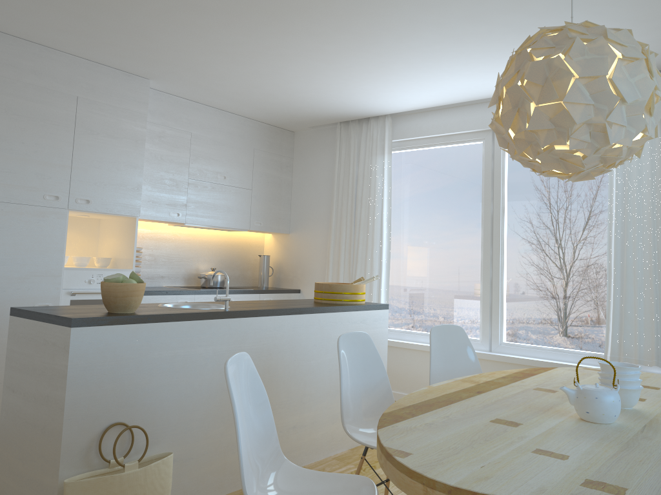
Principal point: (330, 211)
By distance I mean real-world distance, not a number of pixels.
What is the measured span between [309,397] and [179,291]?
190cm

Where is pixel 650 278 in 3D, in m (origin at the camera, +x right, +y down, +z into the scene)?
(2.23, 0.47, 3.97)

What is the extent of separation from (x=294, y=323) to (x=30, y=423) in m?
1.45

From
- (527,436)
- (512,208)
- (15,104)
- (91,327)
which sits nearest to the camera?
(527,436)

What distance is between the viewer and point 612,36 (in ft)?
6.73

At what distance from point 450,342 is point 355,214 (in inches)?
98.8

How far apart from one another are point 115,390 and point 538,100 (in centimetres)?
213

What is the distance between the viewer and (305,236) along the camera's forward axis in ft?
20.3

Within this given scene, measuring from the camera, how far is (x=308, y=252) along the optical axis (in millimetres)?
6132

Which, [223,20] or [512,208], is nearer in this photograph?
[223,20]

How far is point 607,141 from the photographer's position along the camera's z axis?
204 centimetres

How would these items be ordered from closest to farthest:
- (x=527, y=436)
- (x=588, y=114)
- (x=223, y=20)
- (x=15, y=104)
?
(x=527, y=436), (x=588, y=114), (x=223, y=20), (x=15, y=104)

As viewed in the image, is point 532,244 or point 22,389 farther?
point 532,244

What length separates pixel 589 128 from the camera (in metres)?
2.04

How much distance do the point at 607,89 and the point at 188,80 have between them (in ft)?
11.7

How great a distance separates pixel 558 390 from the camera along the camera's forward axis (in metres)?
2.41

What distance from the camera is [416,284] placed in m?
5.37

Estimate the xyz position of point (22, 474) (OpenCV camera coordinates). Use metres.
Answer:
(-1.35, 1.15, 2.50)

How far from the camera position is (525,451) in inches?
61.3

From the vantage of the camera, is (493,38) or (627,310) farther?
(627,310)

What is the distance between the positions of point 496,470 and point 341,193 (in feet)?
14.9

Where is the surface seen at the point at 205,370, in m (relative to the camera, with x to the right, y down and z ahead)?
(-0.63, 0.81, 2.90)

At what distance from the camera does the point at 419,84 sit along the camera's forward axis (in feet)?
15.1
